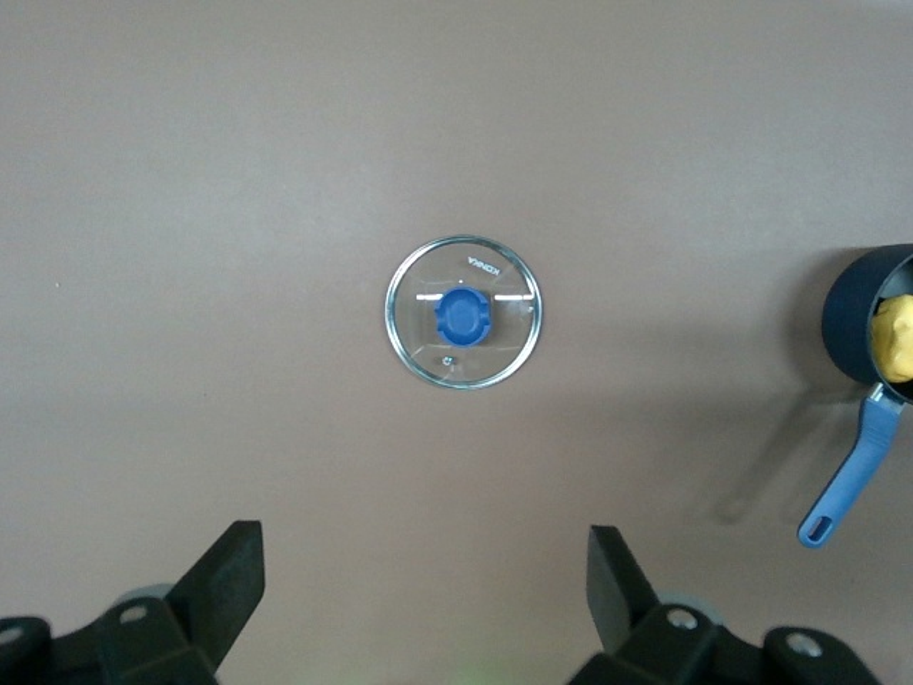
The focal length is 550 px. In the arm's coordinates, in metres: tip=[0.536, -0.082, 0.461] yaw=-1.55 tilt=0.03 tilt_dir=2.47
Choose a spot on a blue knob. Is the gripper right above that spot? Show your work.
Blue knob: pixel (464, 313)
Going straight down, the gripper lands at: (461, 356)
Error right in the image ≈ 0.005 m
Error up in the image ≈ 0.052 m
Image right, in the arm's axes = (cos(yaw), sin(yaw)) = (cos(-1.55), sin(-1.55)) = (0.021, -1.000)
Image up, in the arm's axes = (-sin(yaw), cos(yaw)) = (1.000, 0.021)
Move = error right × image right + error up × image up = 0.005 × (0.021, -1.000) + 0.052 × (1.000, 0.021) = (0.052, -0.004) m
Target = tip + move = (0.536, -0.082) + (0.052, -0.004) = (0.588, -0.086) m
Length of the move = √(0.052² + (-0.004)²) = 0.052 m
Lined up (within 0.02 m)? 0.052 ≥ 0.02, so no
